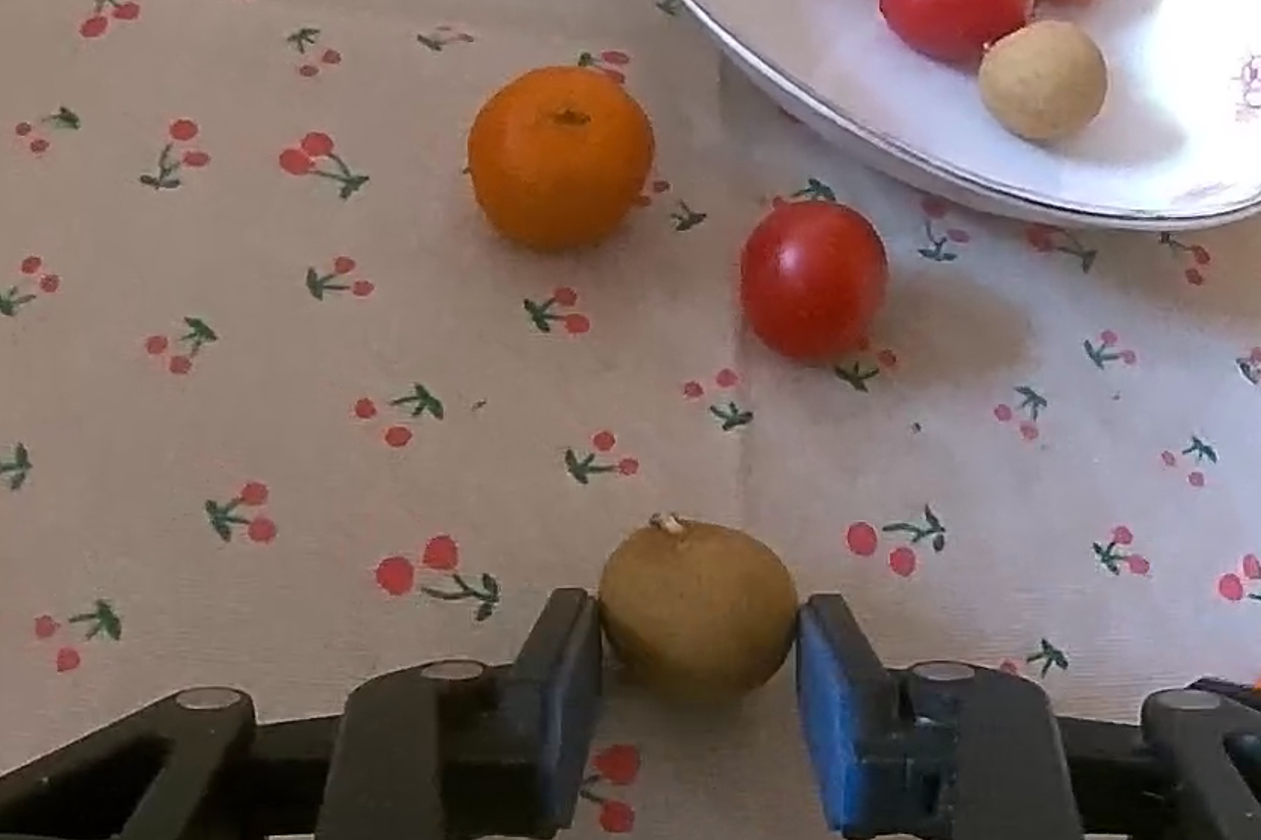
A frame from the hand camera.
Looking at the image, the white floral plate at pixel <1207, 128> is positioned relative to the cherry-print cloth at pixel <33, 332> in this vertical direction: up.
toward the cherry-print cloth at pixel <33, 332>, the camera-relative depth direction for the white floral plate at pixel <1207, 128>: closer
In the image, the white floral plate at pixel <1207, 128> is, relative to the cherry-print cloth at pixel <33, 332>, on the right.
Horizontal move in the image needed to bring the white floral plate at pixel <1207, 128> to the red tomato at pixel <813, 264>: left.
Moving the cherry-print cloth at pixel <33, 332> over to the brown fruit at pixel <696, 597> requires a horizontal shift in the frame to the right.
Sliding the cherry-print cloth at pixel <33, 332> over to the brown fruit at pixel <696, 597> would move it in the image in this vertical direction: down.
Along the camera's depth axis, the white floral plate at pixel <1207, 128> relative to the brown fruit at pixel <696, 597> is farther.
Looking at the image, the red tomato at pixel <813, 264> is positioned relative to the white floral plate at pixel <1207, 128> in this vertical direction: down.
